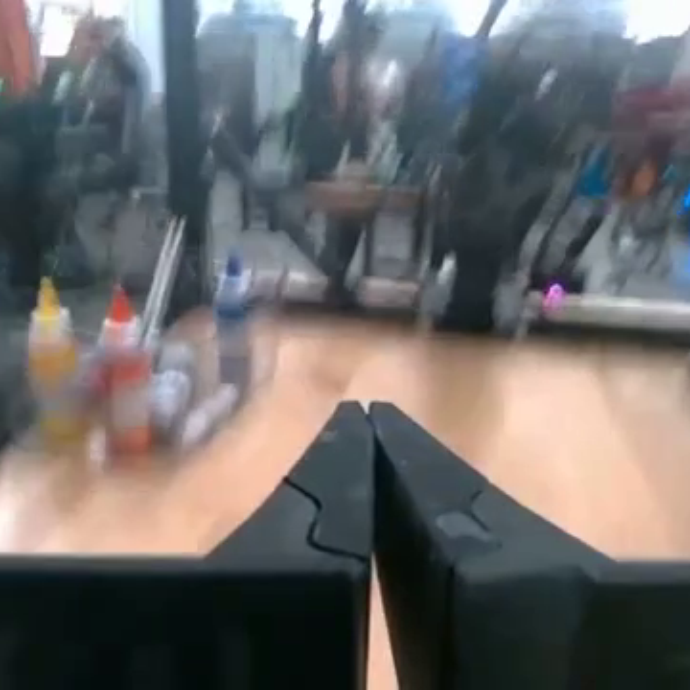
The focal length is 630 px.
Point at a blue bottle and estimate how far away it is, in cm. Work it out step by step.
Position in the image: (234, 345)
Edges: (229, 259), (236, 388)
Size in the image = √((236 - 229)² + (388 - 259)²) = 129 px
Real size ≈ 11.9 cm
Depth = focal length × real size / size in the image = 630 × 11.9 / 129 = 58.1 cm
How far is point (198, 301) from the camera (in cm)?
83.0
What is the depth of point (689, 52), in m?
0.505
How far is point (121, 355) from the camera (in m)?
0.438
